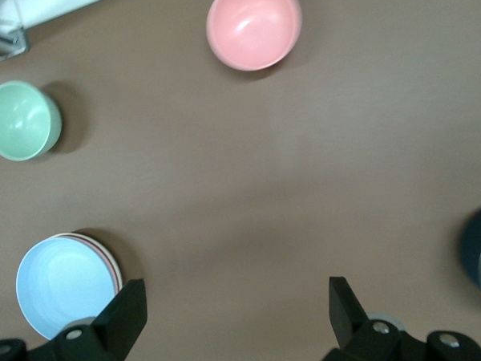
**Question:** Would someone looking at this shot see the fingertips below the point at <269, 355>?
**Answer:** No.

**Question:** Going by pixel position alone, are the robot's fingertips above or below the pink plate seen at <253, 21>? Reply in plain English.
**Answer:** The robot's fingertips appear below the pink plate seen at <253, 21> in the image.

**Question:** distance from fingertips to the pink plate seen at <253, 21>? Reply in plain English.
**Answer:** The gap between the jaw tips and the pink plate seen at <253, 21> is about 441 millimeters.

